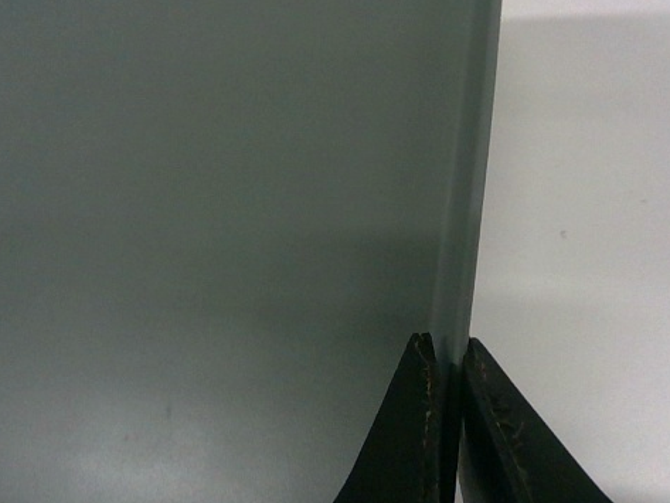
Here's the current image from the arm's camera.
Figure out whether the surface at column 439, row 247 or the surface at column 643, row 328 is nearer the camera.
The surface at column 439, row 247 is nearer.

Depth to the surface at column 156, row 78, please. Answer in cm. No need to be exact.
About 16 cm.

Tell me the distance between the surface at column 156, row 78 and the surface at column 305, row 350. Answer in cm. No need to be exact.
It's about 9 cm.

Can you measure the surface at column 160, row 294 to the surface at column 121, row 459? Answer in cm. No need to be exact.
About 4 cm.

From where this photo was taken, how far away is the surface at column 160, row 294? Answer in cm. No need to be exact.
Approximately 13 cm.

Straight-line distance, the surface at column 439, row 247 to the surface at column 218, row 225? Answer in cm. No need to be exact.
Looks like 5 cm.

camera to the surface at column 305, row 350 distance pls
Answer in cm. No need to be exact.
It's about 12 cm away.

